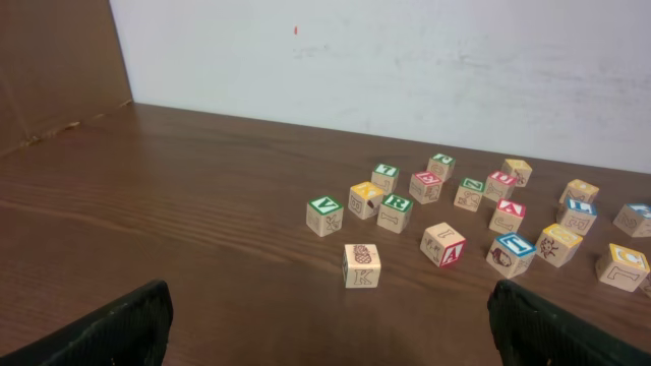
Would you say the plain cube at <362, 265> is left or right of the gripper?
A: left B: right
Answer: B: right
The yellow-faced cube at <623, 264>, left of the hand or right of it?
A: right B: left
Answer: A: right
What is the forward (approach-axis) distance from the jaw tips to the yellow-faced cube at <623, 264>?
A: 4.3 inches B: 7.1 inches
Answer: B: 7.1 inches
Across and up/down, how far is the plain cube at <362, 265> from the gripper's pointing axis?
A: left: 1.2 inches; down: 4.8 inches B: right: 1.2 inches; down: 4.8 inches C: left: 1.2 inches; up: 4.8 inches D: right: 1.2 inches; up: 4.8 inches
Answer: B: right: 1.2 inches; down: 4.8 inches
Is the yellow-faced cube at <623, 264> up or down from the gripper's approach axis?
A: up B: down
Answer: B: down
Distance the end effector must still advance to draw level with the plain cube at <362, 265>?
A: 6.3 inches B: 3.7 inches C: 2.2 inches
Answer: A: 6.3 inches
